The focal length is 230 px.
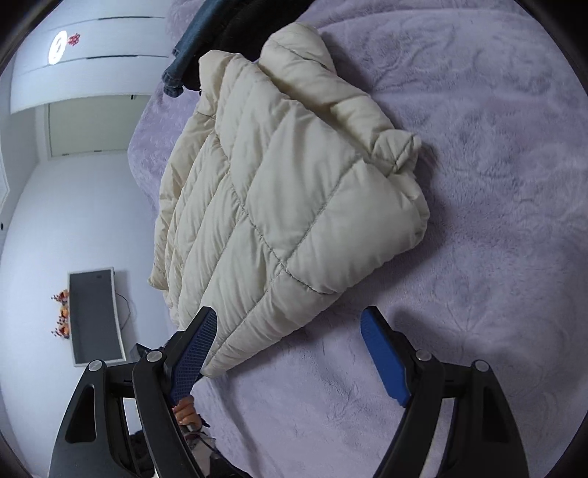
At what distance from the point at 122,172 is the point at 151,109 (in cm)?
150.5

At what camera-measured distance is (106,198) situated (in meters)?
1.499

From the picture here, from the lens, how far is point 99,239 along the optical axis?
1332mm

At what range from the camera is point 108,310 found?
1129 millimetres

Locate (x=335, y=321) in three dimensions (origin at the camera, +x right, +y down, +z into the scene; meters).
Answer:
(0.031, 0.049, 0.144)

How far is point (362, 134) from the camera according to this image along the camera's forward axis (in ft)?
0.311

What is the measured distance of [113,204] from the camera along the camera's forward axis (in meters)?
1.518

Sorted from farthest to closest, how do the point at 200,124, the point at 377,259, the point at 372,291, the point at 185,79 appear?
the point at 185,79, the point at 200,124, the point at 372,291, the point at 377,259

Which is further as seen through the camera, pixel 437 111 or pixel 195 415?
pixel 195 415

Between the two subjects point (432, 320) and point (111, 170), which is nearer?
point (432, 320)

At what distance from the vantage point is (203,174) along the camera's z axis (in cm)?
19.1

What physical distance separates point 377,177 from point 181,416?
16.79 inches

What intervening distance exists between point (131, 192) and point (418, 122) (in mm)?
2266

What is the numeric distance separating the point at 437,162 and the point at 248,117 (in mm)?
112

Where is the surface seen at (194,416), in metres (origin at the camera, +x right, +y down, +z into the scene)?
(-0.170, 0.302, 0.295)

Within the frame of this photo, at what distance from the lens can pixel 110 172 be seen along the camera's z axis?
160.8 cm

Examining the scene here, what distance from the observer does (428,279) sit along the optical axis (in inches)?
3.67
